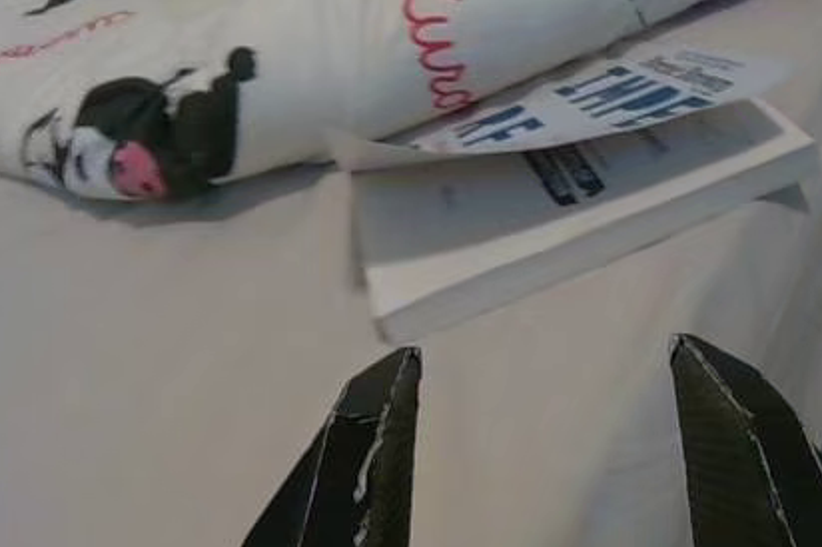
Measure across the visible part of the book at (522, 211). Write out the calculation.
Real size ≈ 20.6 cm
Opposite edges: (358, 244), (814, 153)
Size in pixels = sqrt((814 - 358)^2 + (244 - 153)^2) = 465 px
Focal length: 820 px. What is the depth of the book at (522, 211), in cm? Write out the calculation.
Distance from the camera = focal length * real size / size in pixels = 820 * 20.6 / 465 = 36.3 cm
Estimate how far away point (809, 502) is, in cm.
7.7
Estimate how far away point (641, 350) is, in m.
0.30
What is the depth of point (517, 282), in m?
0.34
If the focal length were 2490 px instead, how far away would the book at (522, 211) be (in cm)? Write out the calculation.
Distance from the camera = focal length * real size / size in pixels = 2490 * 20.6 / 465 = 110.3 cm
